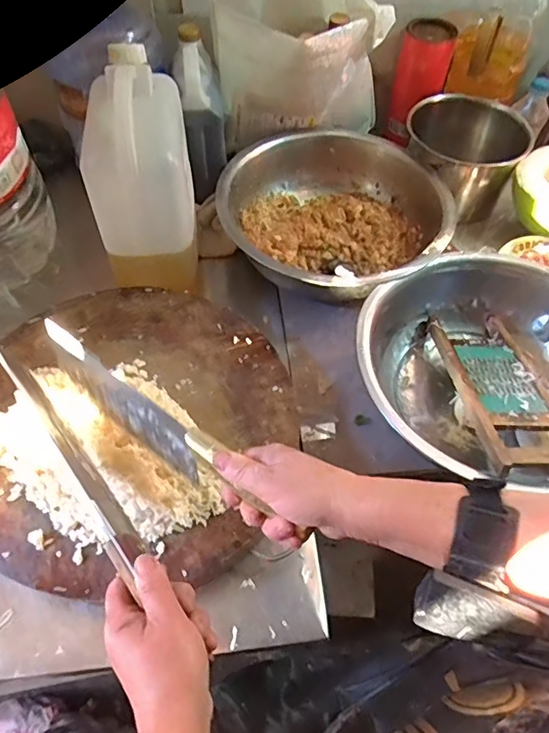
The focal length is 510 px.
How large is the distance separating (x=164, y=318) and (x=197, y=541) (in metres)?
0.303

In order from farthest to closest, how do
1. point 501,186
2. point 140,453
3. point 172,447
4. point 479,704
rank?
point 501,186 → point 140,453 → point 172,447 → point 479,704

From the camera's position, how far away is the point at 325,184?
0.898 meters

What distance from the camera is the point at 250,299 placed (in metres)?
0.856

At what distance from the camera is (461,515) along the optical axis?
0.340 meters

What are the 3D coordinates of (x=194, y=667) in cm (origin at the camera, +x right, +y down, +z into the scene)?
(-5.1, 19.3, 33.1)

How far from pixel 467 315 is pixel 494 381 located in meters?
0.163

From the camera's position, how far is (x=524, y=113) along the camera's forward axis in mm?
872

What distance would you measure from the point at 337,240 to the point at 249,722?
0.622 metres

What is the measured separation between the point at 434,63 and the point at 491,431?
678 mm

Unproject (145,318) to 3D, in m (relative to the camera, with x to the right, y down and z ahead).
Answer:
(-0.172, -0.064, 0.683)

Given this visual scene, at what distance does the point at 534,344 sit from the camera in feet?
2.343

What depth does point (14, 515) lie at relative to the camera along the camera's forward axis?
53.3 cm

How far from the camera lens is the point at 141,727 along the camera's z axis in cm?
31.2

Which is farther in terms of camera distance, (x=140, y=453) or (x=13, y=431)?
(x=13, y=431)

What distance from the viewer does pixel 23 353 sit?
2.079 ft

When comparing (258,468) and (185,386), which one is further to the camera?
(185,386)

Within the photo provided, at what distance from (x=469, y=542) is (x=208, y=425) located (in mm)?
324

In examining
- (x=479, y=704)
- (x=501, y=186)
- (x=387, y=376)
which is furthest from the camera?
(x=501, y=186)

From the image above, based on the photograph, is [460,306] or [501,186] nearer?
[460,306]

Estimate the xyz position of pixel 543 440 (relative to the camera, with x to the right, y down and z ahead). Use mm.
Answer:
(313, 85, 598)

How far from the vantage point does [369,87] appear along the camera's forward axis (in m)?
0.896

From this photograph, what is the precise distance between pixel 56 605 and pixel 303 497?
0.329m
